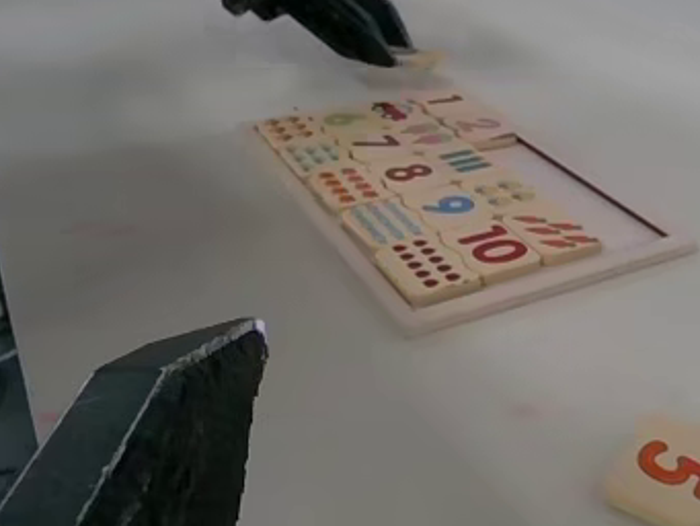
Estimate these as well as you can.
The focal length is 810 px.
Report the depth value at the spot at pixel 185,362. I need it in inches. Somewhere near 3.2 inches.
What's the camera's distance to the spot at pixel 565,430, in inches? 8.7 inches.
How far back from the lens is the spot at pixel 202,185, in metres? About 0.368 metres.
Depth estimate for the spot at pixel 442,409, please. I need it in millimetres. 233 millimetres.
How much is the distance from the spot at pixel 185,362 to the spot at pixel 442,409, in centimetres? Around 16.0 centimetres, point to point.
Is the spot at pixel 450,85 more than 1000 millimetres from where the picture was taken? No
